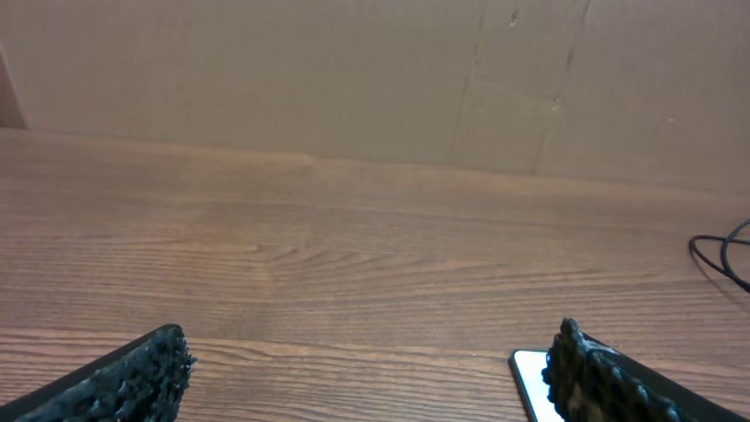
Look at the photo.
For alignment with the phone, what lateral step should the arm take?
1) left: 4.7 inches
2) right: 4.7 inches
2)
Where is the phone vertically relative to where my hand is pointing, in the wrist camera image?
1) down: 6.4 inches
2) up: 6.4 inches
1)
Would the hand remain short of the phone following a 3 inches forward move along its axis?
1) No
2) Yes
2)
